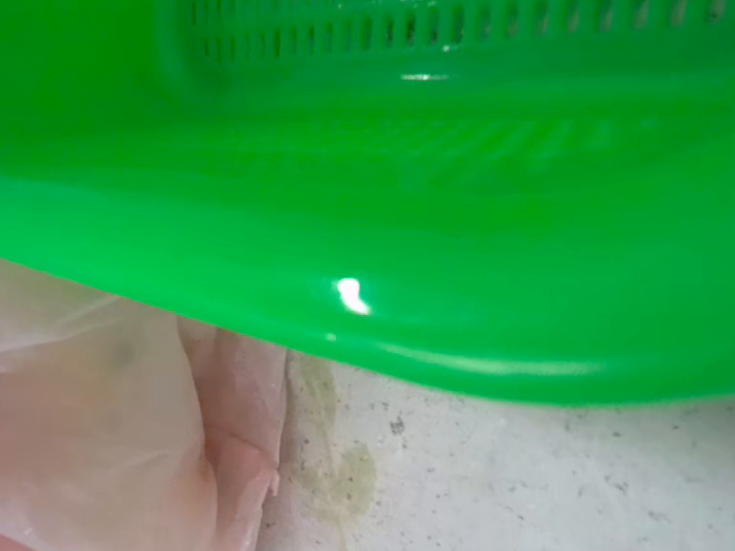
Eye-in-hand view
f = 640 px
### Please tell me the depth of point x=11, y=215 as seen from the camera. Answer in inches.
4.4

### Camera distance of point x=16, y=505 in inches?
5.9

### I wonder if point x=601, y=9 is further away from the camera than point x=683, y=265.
yes

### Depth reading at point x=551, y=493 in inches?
6.2

